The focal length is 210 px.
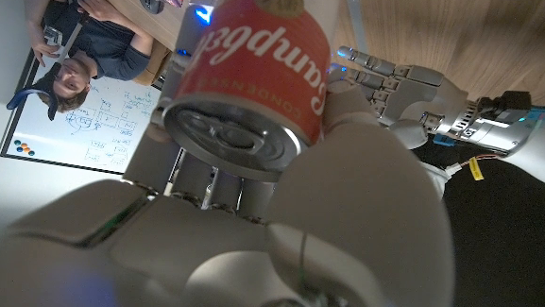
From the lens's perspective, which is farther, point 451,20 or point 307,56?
point 451,20

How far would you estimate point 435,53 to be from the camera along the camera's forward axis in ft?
1.306

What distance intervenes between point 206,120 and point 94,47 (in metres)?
1.438

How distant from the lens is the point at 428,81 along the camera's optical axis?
1.071 ft

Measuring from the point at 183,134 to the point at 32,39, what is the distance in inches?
60.48

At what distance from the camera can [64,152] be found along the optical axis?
139.3 cm

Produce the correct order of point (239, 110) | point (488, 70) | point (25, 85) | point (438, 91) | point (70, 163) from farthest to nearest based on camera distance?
1. point (70, 163)
2. point (25, 85)
3. point (488, 70)
4. point (438, 91)
5. point (239, 110)

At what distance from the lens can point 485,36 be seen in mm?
333

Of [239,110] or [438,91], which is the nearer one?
[239,110]

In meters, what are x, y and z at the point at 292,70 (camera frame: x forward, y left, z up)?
(0.078, -0.007, 0.028)

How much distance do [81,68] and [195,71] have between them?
141.1cm

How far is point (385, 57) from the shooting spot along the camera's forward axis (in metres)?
0.457

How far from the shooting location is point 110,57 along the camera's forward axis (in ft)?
3.639

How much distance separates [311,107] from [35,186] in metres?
2.250

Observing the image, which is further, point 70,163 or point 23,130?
point 70,163

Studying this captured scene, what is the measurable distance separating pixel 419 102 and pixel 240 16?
33.8 centimetres

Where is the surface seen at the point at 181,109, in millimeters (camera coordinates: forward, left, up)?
(78, 35, 16)

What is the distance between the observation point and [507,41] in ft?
1.075

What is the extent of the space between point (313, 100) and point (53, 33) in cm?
153.9

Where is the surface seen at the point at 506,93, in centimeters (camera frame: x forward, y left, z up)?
(27.3, -27.9, 6.5)

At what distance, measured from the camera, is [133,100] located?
163.8 centimetres

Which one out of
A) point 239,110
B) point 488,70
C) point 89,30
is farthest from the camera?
point 89,30

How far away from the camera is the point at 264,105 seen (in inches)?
2.80
